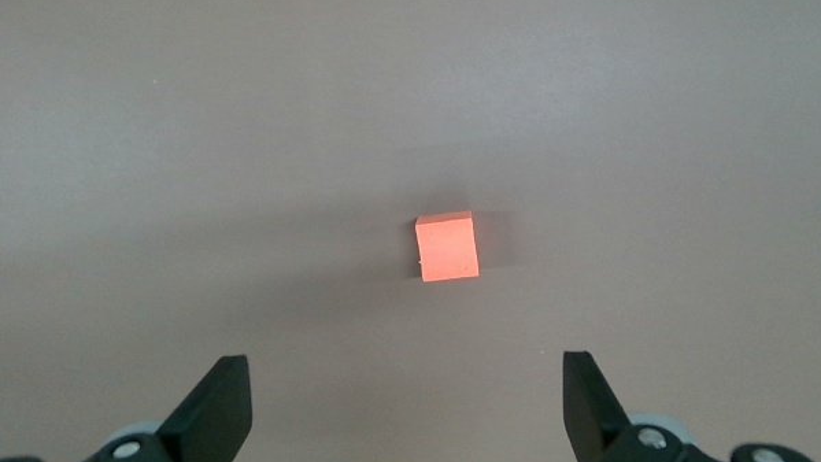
The Euclidean distance from the gripper fingertips to the orange block at x=447, y=246 is 38.8cm.
